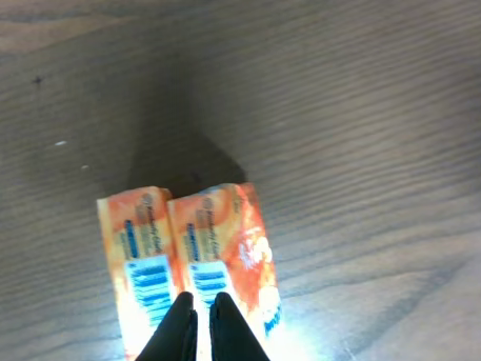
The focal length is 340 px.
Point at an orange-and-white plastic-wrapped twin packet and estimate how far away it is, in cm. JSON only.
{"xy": [131, 211], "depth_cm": 12.7}
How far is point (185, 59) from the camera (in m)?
0.180
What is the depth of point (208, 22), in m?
0.181
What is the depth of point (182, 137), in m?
0.180
